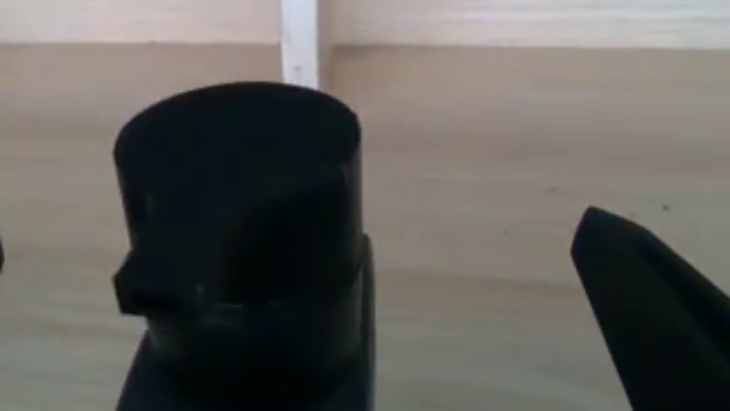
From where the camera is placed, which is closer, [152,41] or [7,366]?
[7,366]

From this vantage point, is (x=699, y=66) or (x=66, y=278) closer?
(x=66, y=278)

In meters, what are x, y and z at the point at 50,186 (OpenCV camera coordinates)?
(-0.155, -0.010, 0.347)

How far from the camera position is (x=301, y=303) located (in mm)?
91

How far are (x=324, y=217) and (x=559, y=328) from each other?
0.203 meters

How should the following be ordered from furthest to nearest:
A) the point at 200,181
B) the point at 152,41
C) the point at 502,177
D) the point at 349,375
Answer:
1. the point at 152,41
2. the point at 502,177
3. the point at 349,375
4. the point at 200,181

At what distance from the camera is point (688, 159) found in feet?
1.176

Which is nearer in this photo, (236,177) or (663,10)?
(236,177)

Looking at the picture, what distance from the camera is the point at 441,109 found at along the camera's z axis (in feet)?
1.284

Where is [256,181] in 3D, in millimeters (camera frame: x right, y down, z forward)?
(-12, -3, 83)

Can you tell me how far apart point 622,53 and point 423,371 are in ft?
0.800

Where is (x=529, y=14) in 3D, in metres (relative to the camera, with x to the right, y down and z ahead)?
(0.083, -0.099, 0.416)

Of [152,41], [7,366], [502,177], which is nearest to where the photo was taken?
[7,366]

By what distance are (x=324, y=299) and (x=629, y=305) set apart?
0.158 feet

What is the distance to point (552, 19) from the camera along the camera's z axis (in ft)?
1.369

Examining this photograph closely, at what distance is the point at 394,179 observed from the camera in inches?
13.72

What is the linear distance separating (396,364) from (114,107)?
24.7 cm

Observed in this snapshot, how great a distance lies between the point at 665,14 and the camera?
0.411 m

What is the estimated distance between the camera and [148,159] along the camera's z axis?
0.285ft

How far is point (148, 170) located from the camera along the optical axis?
85 mm

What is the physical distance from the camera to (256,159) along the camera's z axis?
0.087 meters

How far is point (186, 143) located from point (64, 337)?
0.649 feet

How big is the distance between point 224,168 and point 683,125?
337 millimetres
